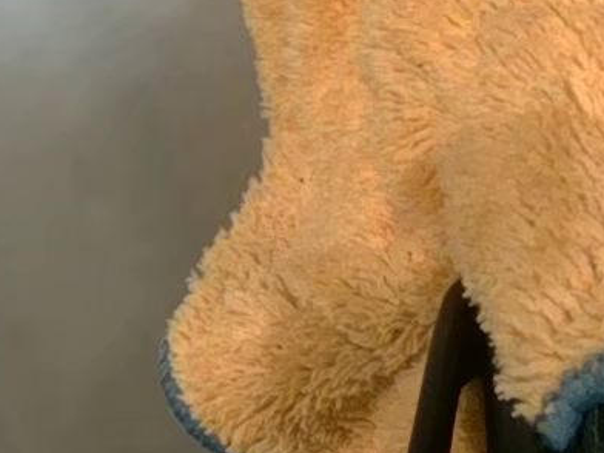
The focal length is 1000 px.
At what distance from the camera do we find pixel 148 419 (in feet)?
2.082

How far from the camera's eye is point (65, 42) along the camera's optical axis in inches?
23.44

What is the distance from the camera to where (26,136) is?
2.007 ft

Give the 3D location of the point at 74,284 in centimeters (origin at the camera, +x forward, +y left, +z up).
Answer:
(62.5, 13.7, -3.5)

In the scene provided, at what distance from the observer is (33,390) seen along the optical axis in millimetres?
646

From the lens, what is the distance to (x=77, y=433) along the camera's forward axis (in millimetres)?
647

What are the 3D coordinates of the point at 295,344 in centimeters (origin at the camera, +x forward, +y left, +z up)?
(13.6, 0.1, -1.6)

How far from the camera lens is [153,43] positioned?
1.924 feet

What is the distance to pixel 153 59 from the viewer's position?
1.929ft

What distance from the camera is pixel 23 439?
655 mm

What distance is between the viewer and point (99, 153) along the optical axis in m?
0.605

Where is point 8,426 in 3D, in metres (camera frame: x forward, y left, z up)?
(0.654, 0.186, -0.127)
